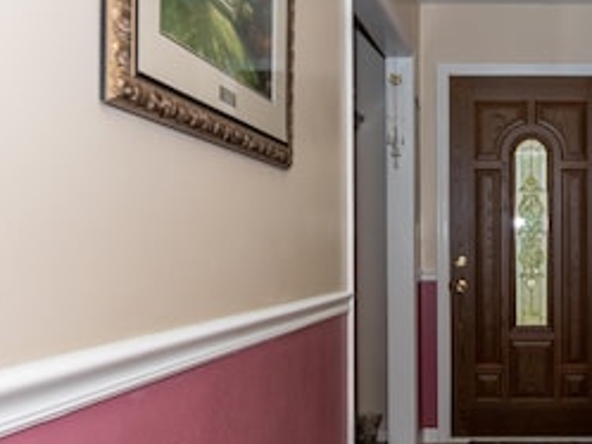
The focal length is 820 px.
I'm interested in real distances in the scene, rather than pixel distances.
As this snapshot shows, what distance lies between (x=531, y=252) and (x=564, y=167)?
1.58 feet

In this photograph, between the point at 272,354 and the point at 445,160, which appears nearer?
the point at 272,354

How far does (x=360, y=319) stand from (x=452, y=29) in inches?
62.5

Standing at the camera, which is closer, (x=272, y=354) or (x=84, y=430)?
(x=84, y=430)

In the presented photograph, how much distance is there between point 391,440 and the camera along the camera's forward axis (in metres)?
3.93

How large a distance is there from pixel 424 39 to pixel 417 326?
150 centimetres

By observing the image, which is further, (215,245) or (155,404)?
(215,245)

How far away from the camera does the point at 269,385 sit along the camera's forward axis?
1697 mm

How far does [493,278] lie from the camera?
4169 millimetres

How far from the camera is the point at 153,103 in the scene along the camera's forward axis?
1173 mm

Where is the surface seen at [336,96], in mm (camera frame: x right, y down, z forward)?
(122, -355, 2345)

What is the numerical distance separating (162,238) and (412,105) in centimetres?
283

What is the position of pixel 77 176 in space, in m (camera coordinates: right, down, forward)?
(-0.24, -0.05, 1.03)

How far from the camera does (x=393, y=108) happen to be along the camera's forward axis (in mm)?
3920

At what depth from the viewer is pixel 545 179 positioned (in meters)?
4.12

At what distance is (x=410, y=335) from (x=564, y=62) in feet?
5.36

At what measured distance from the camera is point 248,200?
1598 millimetres

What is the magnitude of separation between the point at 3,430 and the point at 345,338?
157cm

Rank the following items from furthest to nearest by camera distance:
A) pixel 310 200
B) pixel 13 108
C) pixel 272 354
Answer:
pixel 310 200 > pixel 272 354 > pixel 13 108

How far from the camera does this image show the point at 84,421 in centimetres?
104

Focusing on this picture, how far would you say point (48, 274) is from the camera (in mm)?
976

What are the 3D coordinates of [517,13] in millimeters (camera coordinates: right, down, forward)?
(1153, -1100, 4169)

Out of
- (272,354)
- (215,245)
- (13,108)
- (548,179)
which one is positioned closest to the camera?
(13,108)
